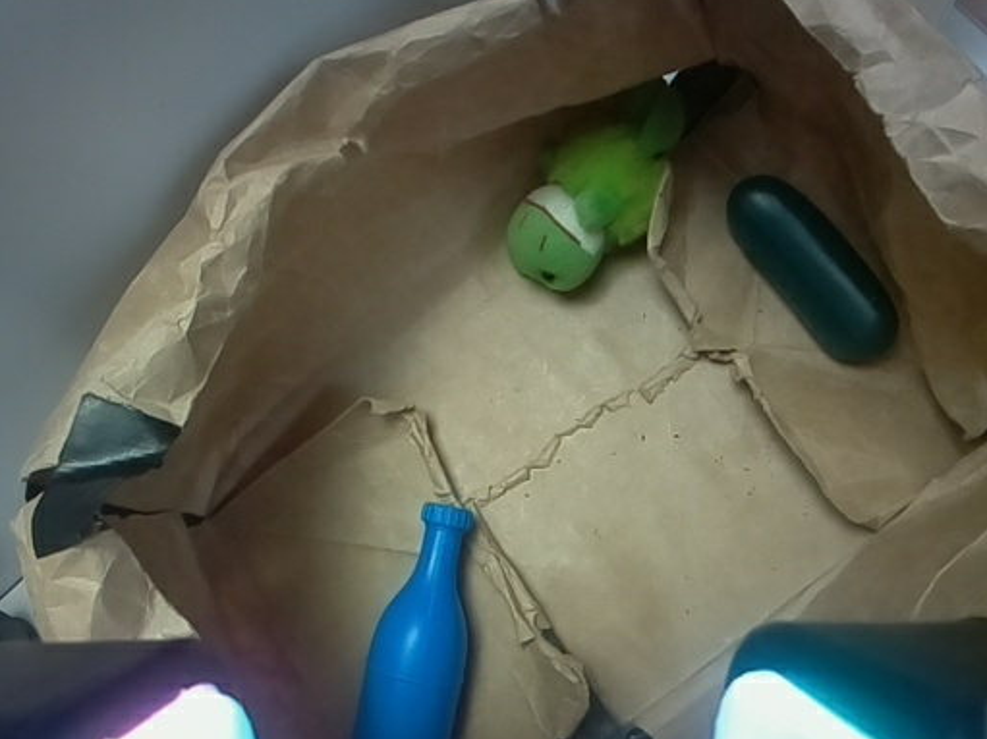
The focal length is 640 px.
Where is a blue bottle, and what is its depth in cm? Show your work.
Position in the image: (412, 693)
Endpoints: (365, 672), (464, 691)
Apparent span = sqrt((464 - 365)^2 + (691 - 672)^2) = 101 px
Actual span ≈ 3.3 cm
Depth = focal length * actual span / apparent span = 640 * 3.3 / 101 = 20.9 cm
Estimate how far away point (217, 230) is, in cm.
15.9
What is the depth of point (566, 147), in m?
0.211
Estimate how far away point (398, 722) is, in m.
0.205
